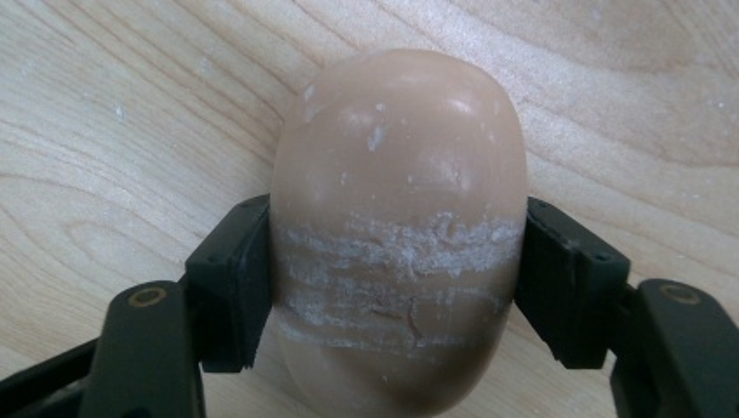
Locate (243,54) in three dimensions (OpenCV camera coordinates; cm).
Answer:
(-3.0, -3.7, 9.0)

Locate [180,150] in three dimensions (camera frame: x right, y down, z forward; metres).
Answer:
(-0.048, -0.015, 0.096)

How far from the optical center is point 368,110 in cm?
6.6

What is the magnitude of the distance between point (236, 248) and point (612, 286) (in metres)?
0.067

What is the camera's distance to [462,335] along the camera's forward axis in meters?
0.074

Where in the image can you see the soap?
[398,229]

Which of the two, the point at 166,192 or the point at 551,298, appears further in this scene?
the point at 166,192

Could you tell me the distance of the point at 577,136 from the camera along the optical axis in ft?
0.316

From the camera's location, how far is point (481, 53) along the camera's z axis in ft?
0.297

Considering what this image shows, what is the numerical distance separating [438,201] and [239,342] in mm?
43

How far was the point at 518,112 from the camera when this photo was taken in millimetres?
95

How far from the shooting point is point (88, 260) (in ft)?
0.344

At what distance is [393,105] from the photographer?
0.215ft

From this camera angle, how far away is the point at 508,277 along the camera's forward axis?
0.077m

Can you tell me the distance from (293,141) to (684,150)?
0.099 meters

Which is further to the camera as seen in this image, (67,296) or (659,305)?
(67,296)

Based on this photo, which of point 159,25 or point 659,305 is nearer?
point 659,305
